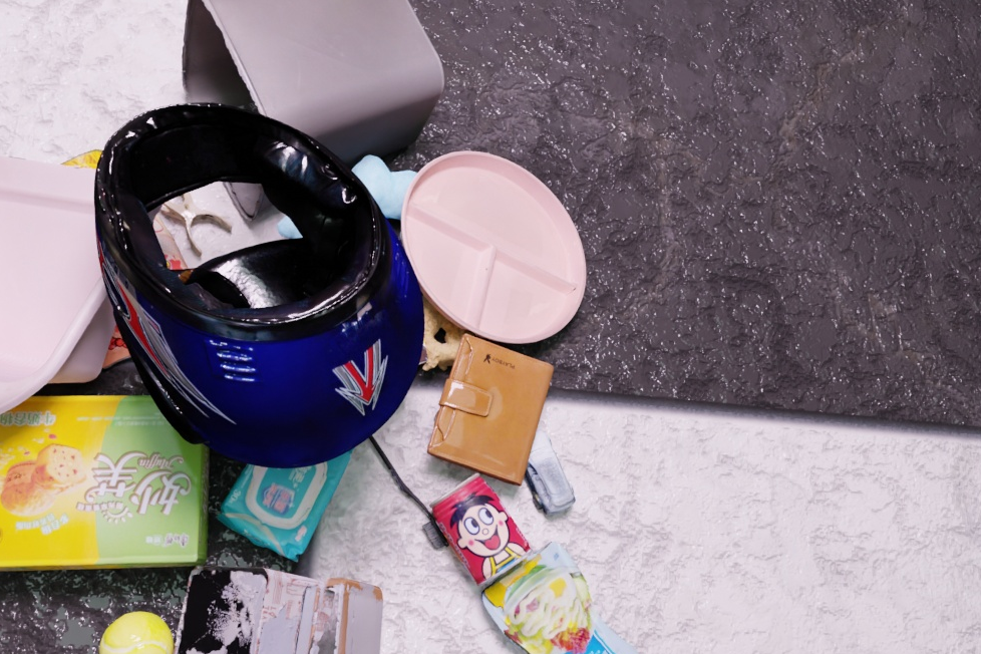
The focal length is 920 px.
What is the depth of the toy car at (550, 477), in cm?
95.8
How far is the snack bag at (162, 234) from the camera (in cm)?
95.5
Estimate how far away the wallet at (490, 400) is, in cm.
94.3
